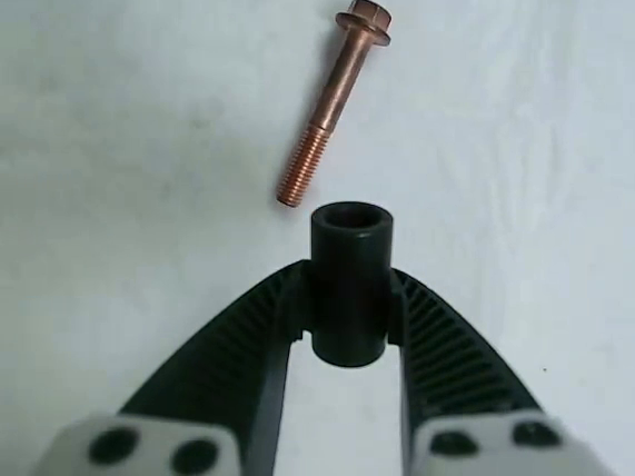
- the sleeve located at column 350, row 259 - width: 0.8 in.
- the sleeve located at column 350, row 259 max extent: 1.7 in.
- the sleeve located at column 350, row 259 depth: 4.6 in.
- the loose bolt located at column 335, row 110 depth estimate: 7.0 in.
